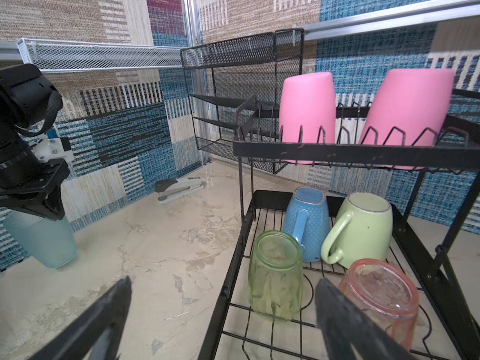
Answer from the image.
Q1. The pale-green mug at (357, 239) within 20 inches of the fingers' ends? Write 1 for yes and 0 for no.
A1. 1

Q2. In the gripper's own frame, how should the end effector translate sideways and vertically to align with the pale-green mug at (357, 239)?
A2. right: 8.1 inches, then down: 5.2 inches

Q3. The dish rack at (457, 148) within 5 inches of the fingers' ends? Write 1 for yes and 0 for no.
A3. 0

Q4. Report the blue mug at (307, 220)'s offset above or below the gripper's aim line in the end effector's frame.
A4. down: 4.5 inches

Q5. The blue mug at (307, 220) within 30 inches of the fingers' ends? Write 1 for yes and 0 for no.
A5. 1

